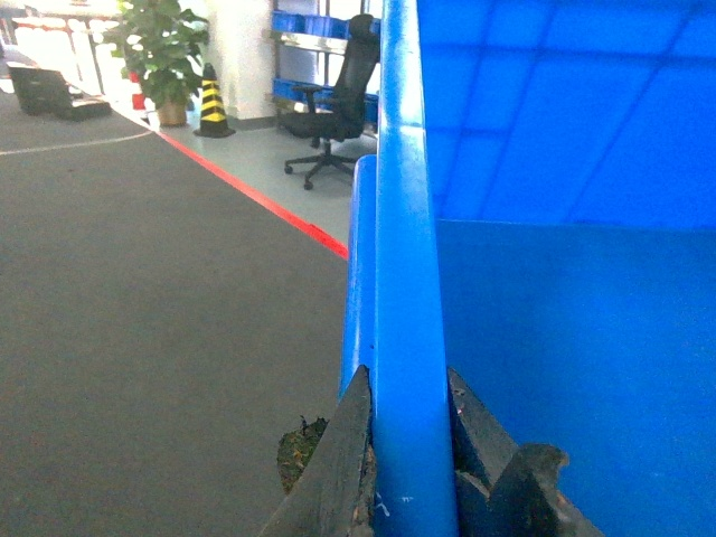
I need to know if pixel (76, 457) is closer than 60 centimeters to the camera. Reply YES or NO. YES.
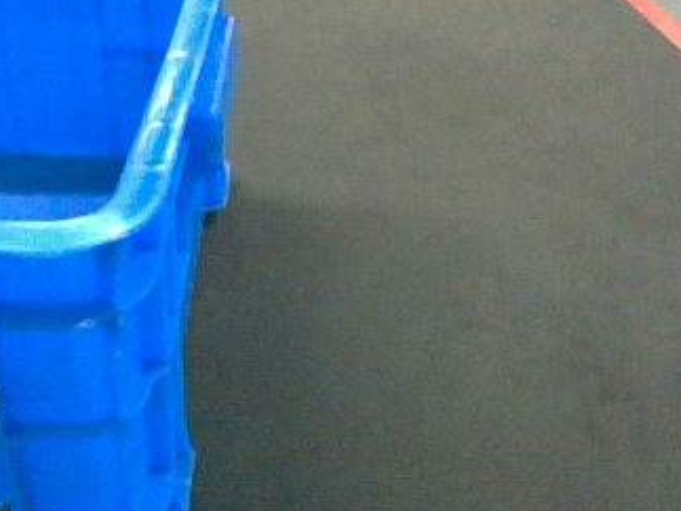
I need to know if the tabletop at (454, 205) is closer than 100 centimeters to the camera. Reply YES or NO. YES.
